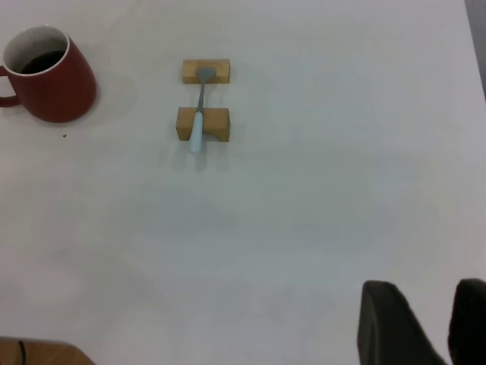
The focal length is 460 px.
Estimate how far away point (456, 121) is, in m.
0.55
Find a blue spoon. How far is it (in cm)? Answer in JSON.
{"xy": [199, 115], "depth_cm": 53.2}
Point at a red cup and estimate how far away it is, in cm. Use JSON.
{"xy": [52, 76], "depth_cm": 52.0}
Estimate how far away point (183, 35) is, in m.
0.64
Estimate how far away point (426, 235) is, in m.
0.49
